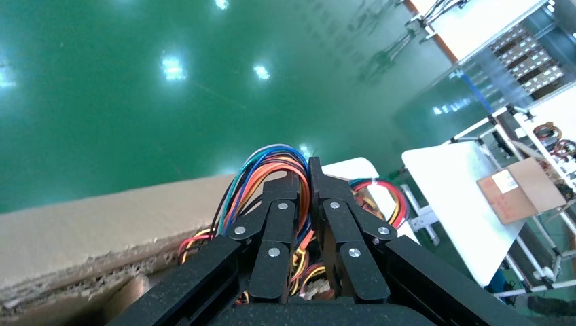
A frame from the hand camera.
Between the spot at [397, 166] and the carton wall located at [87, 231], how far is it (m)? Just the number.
2.75
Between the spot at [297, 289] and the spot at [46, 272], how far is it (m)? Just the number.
0.19
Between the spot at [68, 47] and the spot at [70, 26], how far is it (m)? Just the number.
0.12
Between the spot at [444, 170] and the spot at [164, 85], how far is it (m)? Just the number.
1.47
